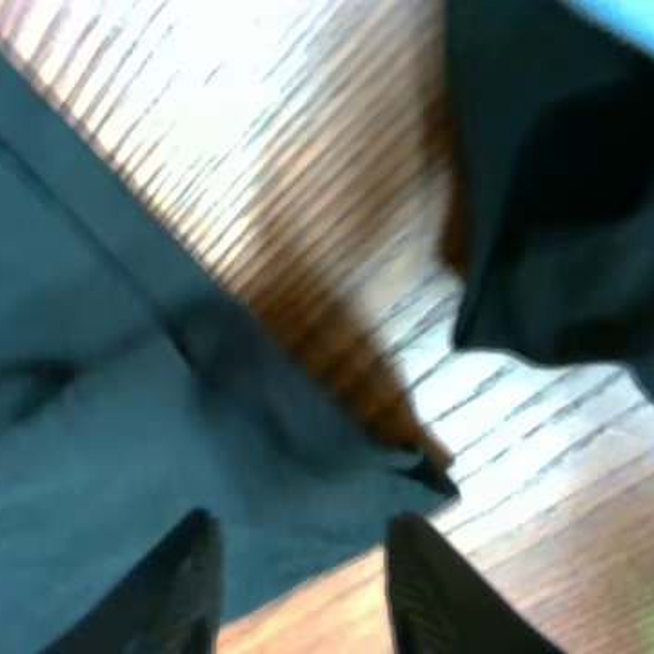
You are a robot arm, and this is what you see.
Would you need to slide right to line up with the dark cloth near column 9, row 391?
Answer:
no
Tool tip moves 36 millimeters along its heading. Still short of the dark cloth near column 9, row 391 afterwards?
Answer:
yes
